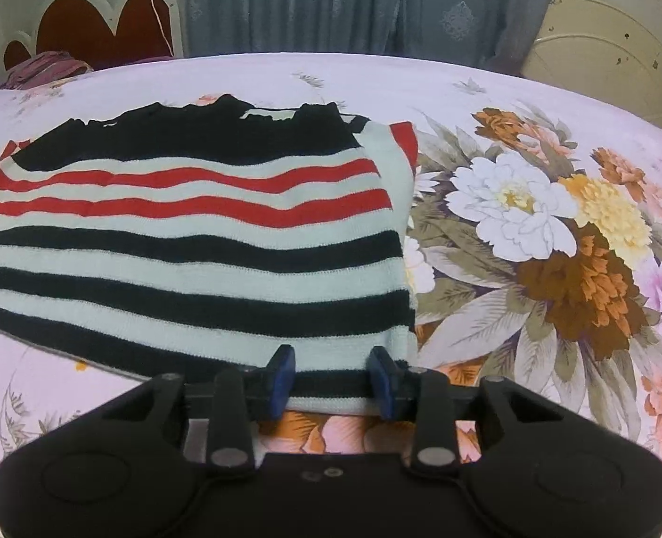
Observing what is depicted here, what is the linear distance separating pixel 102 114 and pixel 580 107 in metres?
0.727

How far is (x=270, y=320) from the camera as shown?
6.35 inches

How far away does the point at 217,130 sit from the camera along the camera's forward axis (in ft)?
0.964

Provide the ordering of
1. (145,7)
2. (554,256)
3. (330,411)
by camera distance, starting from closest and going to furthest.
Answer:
(330,411), (554,256), (145,7)

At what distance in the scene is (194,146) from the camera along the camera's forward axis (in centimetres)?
27.0

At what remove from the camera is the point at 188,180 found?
8.59 inches

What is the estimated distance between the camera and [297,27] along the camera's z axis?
124.9cm

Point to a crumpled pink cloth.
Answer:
(45, 70)

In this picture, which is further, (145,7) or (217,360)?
(145,7)

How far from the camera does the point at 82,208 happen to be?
0.203m

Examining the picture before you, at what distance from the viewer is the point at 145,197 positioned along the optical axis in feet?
0.681

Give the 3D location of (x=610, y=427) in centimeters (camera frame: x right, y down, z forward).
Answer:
(15.0, 8.5, 12.7)

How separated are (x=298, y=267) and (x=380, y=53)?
1.476 meters

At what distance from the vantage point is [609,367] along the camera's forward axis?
0.153 metres

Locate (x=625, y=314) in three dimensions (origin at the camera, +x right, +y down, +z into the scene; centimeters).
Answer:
(20.7, 3.2, 17.9)

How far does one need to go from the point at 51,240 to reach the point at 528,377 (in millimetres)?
306

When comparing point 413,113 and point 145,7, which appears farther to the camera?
point 145,7

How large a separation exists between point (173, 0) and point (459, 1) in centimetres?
127.0
